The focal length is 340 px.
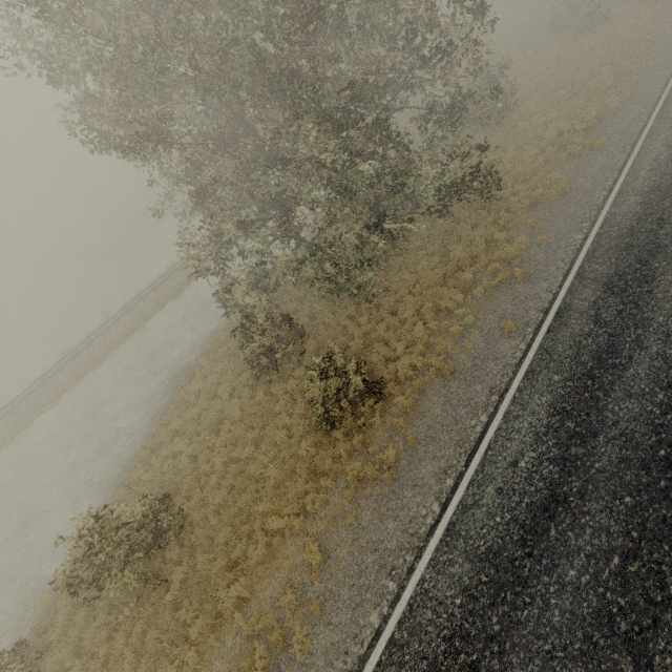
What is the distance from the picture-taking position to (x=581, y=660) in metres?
6.12

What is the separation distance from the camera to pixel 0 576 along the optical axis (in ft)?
50.7

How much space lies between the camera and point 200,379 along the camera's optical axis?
18.4 meters

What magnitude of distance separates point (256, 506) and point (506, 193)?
18186 millimetres

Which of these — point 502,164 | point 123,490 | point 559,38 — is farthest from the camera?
point 559,38

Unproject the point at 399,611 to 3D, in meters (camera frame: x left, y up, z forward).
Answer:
(-1.48, -6.42, 7.83)

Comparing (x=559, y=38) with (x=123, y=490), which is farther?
(x=559, y=38)

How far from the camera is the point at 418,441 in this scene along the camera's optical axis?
10.6 meters

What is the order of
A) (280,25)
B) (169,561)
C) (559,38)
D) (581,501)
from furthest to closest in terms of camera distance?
(559,38) → (169,561) → (280,25) → (581,501)

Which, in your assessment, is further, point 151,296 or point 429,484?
point 151,296

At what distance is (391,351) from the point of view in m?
13.5

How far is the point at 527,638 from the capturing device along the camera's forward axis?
659 cm

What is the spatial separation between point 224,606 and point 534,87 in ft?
114

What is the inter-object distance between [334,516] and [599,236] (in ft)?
45.1

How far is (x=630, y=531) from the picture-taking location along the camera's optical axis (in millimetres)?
6953

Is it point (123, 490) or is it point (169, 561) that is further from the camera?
point (123, 490)

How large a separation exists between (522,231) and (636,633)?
13.8 metres

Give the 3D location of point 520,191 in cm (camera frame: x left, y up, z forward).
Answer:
(-935, 732, 1705)

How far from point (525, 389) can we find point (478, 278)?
586cm

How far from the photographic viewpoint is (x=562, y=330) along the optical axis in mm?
10758
